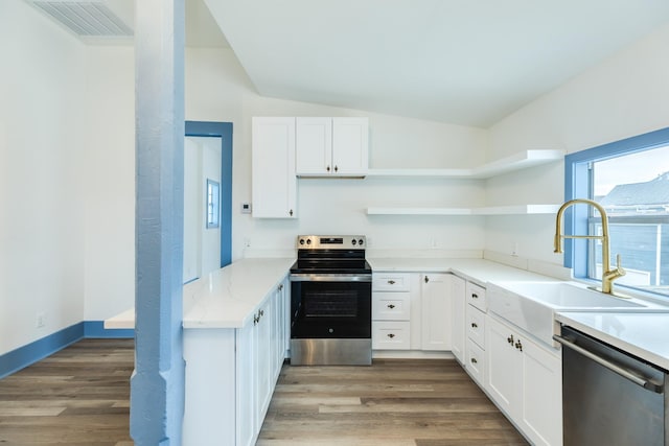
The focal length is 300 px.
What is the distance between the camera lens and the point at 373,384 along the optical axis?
2.40m

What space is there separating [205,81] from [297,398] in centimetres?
325

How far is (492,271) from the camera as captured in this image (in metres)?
2.57

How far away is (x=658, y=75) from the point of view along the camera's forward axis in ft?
5.15

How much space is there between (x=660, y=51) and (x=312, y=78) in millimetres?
2281

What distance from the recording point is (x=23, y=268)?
262cm

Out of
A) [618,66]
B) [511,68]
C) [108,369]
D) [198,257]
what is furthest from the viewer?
[198,257]

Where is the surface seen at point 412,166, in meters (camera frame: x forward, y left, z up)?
(3.38, -0.87, 0.63)

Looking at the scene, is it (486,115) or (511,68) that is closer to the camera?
(511,68)

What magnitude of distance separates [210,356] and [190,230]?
3880 millimetres

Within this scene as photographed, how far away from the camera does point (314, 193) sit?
11.0ft

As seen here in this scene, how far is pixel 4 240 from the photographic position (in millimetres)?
2473

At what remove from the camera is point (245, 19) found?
2029mm

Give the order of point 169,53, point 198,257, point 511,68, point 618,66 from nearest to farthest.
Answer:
point 169,53 → point 618,66 → point 511,68 → point 198,257

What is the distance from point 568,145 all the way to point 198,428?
9.40ft

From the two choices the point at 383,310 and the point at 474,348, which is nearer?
the point at 474,348

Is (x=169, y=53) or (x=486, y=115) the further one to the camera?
(x=486, y=115)

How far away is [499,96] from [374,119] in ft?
4.09

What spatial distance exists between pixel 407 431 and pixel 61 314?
336 cm

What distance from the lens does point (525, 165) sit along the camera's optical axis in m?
2.52

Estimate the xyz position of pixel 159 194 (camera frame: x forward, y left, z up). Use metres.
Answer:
(1.24, 0.72, 0.12)

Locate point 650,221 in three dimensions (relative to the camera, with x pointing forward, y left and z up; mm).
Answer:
(1682, -1759, 6)

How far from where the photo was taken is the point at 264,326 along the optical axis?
1.90 metres
